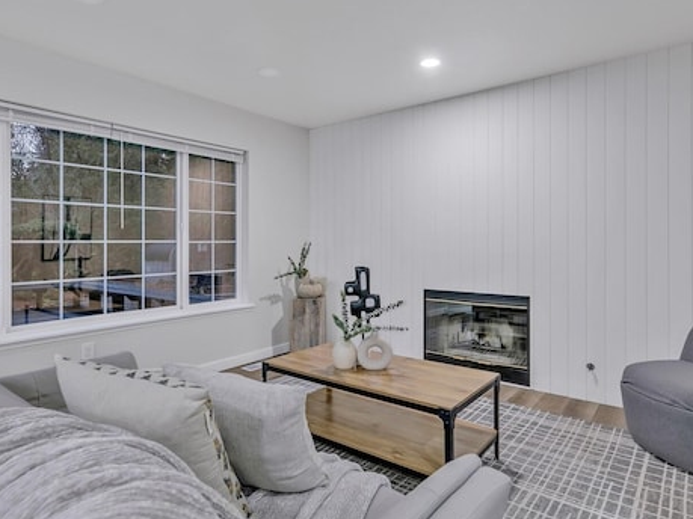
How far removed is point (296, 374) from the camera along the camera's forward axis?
101 inches

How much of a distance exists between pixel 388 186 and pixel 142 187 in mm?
2207

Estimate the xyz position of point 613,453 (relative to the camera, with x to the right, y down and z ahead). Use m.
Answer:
(1.50, 1.08, 2.44)

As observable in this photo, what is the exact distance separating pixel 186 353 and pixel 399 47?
299 centimetres

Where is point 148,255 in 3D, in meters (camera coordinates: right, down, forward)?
(-1.67, -0.04, 3.75)

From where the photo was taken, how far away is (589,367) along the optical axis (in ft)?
10.5

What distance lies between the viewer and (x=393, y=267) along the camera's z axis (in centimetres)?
428

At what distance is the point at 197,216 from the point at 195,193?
210 mm

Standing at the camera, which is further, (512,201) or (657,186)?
(512,201)

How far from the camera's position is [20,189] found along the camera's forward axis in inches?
118

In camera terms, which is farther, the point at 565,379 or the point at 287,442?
the point at 565,379

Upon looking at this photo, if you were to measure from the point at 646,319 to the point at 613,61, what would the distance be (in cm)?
183

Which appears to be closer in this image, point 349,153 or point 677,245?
point 677,245

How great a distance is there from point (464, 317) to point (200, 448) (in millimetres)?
3124

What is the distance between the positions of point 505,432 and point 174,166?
3.36m

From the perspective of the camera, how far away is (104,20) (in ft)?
8.19

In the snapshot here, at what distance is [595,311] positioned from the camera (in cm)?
317

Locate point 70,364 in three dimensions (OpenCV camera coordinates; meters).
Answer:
(-0.80, 0.30, 1.31)

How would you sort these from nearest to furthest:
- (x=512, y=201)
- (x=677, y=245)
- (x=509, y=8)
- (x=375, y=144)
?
(x=509, y=8)
(x=677, y=245)
(x=512, y=201)
(x=375, y=144)

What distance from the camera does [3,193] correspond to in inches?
114

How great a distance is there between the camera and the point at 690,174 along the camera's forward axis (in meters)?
2.78

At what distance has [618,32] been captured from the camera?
2577 millimetres

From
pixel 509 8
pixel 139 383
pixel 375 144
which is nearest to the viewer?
pixel 139 383
